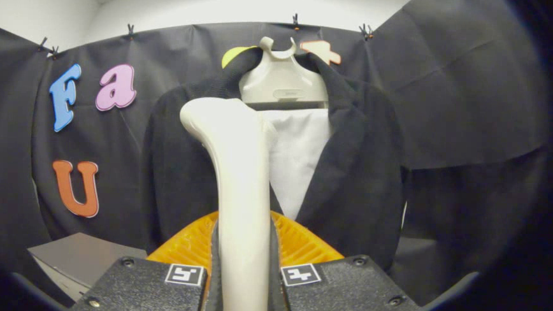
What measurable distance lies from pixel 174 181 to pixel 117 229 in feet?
2.25

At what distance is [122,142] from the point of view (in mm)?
607

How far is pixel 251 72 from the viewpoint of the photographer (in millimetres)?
278

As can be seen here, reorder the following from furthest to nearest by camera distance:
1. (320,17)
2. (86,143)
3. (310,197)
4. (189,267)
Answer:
(320,17), (86,143), (310,197), (189,267)

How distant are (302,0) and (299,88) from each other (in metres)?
1.20

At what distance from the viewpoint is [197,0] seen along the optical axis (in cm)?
87.2

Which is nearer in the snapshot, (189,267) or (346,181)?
(189,267)

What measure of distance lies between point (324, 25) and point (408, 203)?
1166mm

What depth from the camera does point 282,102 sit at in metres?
0.27

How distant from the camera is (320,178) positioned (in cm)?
23.9

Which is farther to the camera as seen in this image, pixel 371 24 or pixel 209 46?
pixel 371 24

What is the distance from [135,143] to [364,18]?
1.54 metres

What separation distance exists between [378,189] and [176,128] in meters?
0.29

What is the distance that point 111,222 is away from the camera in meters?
0.58

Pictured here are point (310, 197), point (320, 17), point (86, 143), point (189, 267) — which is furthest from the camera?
point (320, 17)

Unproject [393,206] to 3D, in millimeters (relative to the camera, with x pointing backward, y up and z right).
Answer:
(-273, -96, 184)

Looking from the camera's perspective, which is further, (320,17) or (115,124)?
(320,17)

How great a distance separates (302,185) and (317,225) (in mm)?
64

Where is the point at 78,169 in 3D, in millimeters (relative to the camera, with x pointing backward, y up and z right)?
(-549, -111, -812)

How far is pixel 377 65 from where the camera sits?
788 mm

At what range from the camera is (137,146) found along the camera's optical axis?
62.4 centimetres

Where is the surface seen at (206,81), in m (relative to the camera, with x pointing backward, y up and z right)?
(-0.265, 0.121, -0.099)

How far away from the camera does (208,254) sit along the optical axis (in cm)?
8.5
